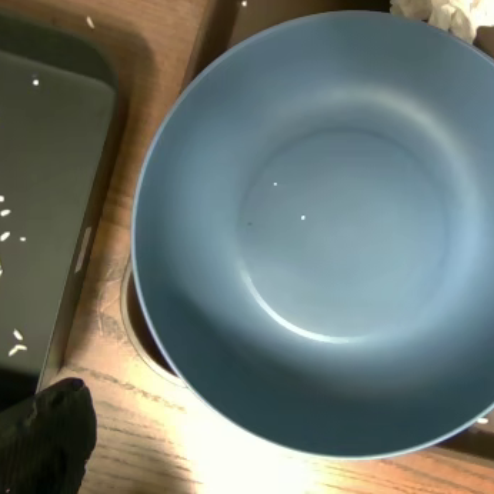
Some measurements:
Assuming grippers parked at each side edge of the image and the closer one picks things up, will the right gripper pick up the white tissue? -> Yes.
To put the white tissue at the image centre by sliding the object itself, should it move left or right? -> Left.
